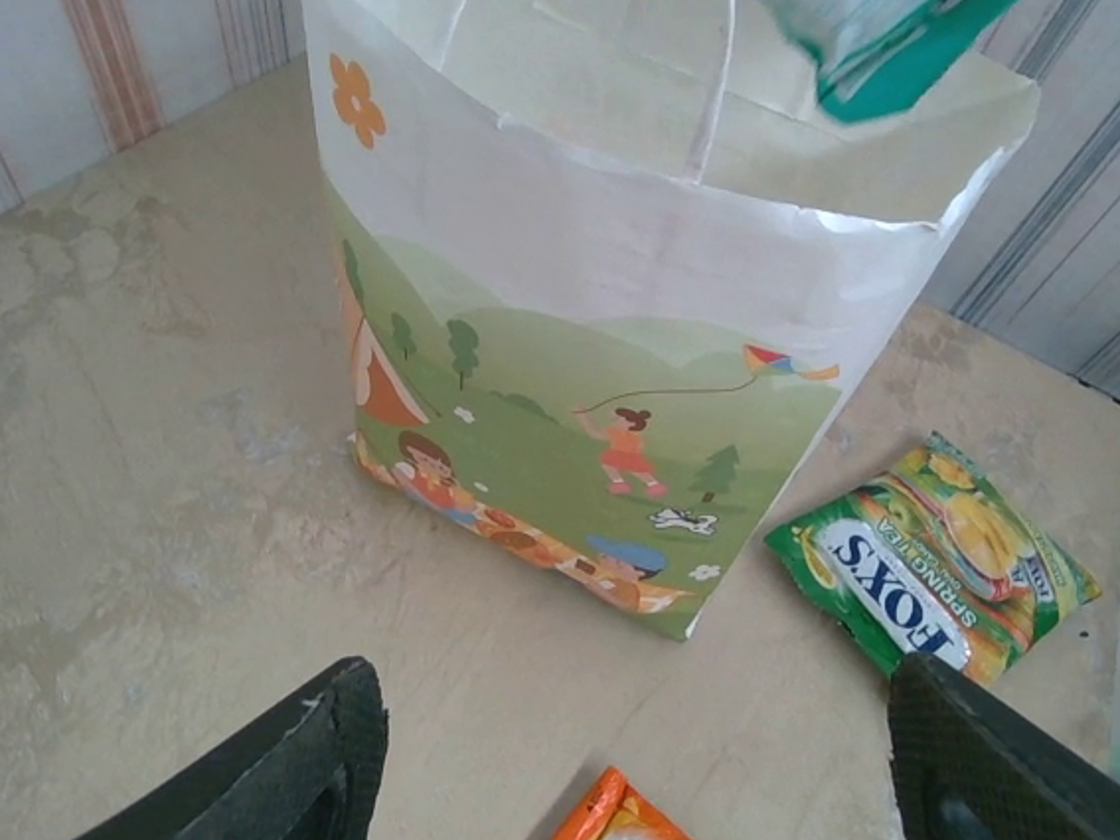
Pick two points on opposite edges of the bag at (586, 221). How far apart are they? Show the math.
Physical size ≈ 18.3 cm
Edges: (313, 79), (867, 368)
Apparent size = √((867 − 313)² + (368 − 79)²) = 625 px
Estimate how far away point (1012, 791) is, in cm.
6.5
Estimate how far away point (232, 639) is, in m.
0.345
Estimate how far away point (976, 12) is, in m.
0.201
